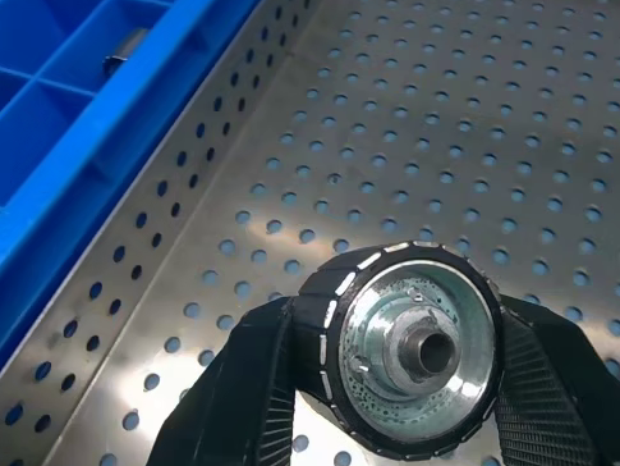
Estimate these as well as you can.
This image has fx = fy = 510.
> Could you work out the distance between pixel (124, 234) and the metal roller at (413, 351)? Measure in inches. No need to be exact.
Estimated: 6 inches.
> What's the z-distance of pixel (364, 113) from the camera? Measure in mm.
About 258 millimeters from the camera.
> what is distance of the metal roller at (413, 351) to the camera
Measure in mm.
Depth: 80 millimeters.
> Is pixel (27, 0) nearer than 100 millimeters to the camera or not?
no
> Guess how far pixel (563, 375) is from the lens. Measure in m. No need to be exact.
0.07 meters.
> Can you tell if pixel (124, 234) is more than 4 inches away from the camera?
yes
